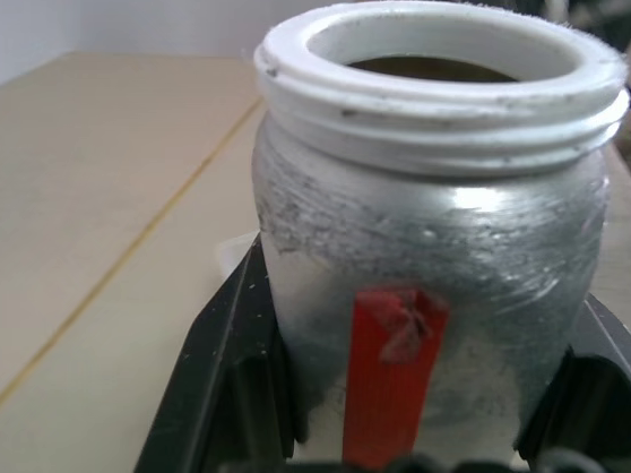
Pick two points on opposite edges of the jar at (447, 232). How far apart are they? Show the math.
Real size ≈ 4.4 cm
Endpoints: (261, 227), (600, 237)
Size in the image = √((600 − 261)² + (237 − 227)²) = 339 px
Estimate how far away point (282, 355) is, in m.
0.06
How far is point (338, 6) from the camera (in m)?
0.07
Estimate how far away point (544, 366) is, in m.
0.06
